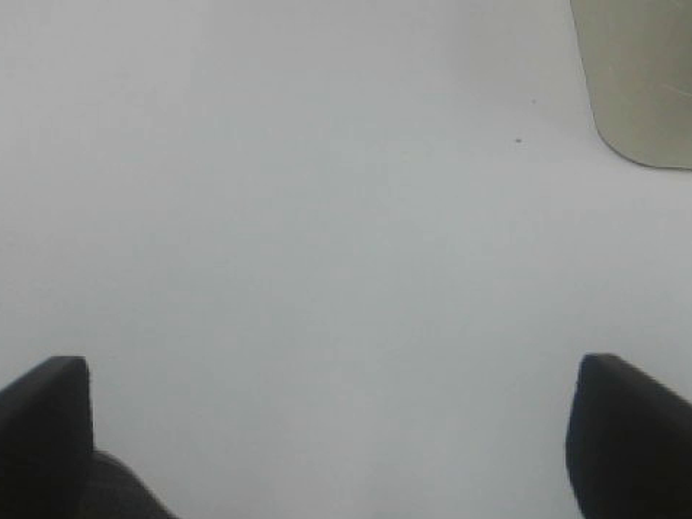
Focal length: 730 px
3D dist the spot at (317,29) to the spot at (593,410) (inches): 15
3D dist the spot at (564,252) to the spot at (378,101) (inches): 5
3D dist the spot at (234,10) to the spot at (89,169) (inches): 6
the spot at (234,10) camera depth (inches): 18
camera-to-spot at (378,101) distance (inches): 17
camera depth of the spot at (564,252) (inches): 15
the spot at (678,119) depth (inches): 15
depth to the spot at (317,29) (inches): 18
